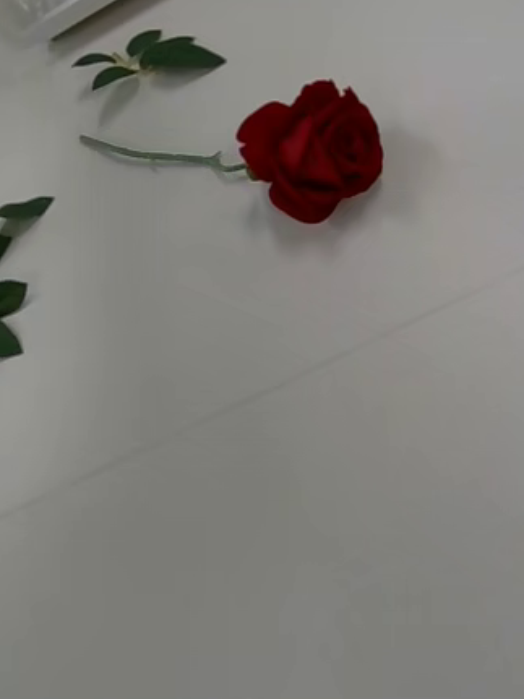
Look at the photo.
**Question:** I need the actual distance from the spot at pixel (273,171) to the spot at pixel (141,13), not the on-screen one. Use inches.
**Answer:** approx 14.9 inches

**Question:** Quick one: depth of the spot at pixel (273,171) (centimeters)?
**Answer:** Somewhere near 39.3 centimeters.

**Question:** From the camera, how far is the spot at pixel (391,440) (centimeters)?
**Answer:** The spot at pixel (391,440) sits about 35.9 centimeters away.

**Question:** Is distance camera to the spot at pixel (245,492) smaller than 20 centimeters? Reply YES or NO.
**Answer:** NO

